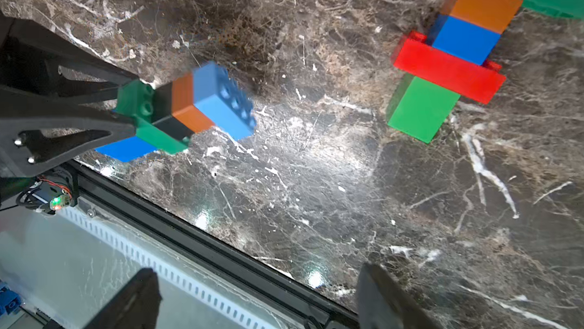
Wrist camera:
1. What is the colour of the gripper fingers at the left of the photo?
Black
2. Vertically, in the tool's frame, how far is it from the tool tip's line to the spot at column 462, row 38?
5.6 cm up
3. Determine the left-right offset of the spot at column 462, row 38 from the fingertips.
12.7 cm right
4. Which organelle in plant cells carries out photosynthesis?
The chloroplast
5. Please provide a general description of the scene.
A gripper on the left holds a joined set of coloured blocks above a dark, marble-patterned surface. Another group of coloured blocks rests on the surface towards the upper right. A dark edge and a pale grey area are visible at the lower left.
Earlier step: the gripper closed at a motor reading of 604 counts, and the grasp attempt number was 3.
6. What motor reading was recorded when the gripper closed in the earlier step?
The recorded motor reading was 604 counts.
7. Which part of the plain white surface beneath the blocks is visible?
The surface beneath the blocks is not plain white; it is a dark brownish-grey with pale, marble-like veins.
